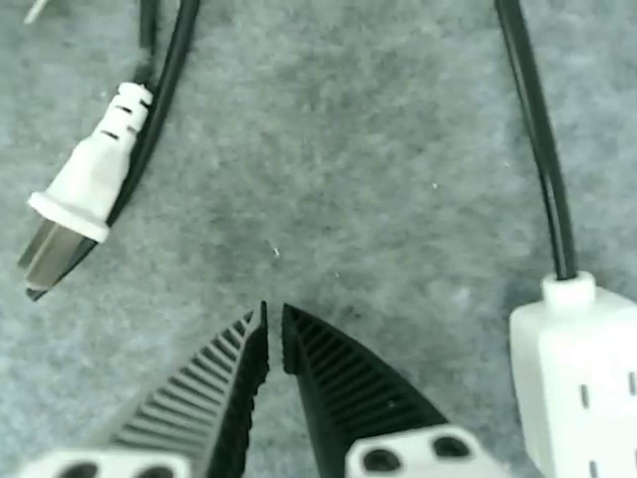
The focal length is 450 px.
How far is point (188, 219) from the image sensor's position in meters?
0.11

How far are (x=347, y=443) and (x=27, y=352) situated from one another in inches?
3.40

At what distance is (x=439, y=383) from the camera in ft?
0.39

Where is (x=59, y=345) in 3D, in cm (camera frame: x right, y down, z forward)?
(-6.2, 2.8, 11.4)

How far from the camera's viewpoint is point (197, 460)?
0.233ft

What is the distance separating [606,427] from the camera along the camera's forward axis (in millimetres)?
97

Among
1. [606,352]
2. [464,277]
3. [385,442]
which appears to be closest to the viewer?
[385,442]

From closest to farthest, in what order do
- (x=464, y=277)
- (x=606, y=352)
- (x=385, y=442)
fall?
1. (x=385, y=442)
2. (x=606, y=352)
3. (x=464, y=277)

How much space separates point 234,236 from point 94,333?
0.04m

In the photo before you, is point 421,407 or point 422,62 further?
point 422,62

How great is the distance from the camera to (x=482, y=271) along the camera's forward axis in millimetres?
115

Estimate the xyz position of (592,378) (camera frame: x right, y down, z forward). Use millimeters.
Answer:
(60, 30, 95)

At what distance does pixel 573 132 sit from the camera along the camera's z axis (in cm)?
11.1

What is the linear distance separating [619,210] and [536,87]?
0.04 m

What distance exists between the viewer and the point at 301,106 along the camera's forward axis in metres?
0.11

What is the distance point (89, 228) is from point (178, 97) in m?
0.04

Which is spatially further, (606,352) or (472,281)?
(472,281)

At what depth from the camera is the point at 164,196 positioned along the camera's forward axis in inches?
4.31

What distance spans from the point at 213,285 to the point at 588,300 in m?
0.09

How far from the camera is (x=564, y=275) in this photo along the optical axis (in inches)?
3.91

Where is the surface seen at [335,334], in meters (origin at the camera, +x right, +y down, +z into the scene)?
(0.006, 0.023, 0.103)

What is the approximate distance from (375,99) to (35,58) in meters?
0.08

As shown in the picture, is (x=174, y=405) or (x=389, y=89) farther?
(x=389, y=89)
